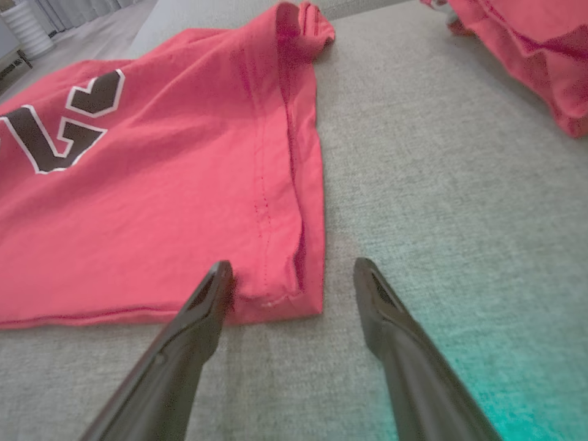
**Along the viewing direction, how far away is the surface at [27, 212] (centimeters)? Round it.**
15

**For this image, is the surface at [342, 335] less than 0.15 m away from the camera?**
Yes

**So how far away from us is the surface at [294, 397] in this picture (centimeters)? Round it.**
8

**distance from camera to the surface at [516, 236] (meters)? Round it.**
0.10

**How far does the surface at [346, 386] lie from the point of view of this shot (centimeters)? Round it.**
8

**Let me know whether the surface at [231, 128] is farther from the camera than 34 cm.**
No

